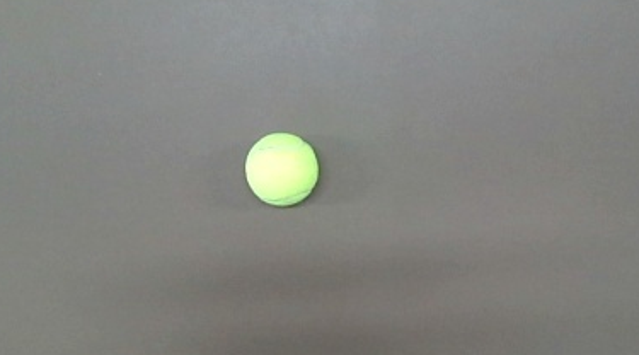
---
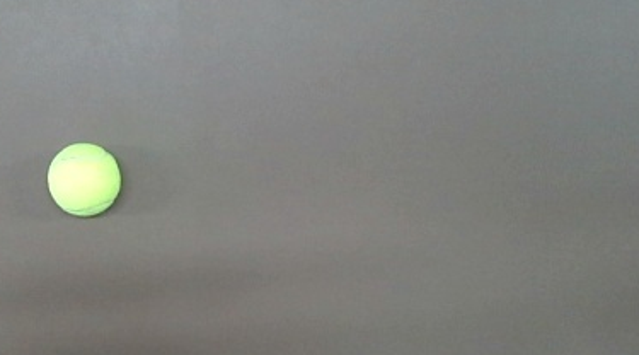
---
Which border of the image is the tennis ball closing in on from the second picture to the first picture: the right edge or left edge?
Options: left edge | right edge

right edge

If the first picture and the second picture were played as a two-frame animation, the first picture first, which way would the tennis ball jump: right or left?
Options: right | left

left

